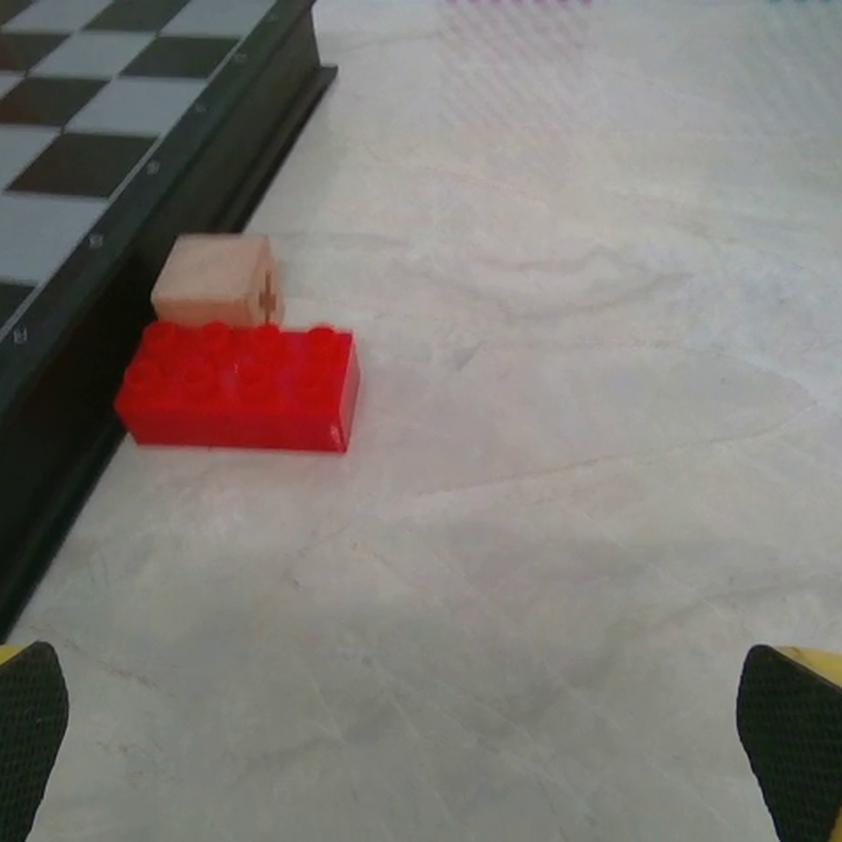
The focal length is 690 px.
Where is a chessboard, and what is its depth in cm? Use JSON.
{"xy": [32, 141], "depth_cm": 24.3}
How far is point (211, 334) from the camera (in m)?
0.20
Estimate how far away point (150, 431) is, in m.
0.20
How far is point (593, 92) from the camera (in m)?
0.32
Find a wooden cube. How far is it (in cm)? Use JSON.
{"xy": [217, 276], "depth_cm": 20.5}
